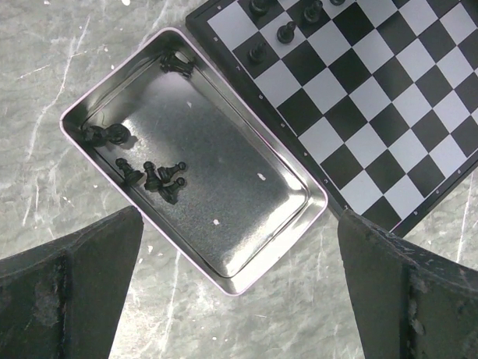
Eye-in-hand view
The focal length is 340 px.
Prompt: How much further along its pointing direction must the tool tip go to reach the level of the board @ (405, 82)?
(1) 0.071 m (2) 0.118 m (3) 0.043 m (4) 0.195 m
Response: (4) 0.195 m

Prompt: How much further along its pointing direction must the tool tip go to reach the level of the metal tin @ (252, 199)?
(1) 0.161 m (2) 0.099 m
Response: (2) 0.099 m

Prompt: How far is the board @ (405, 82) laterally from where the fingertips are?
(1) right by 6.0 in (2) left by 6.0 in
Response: (1) right by 6.0 in

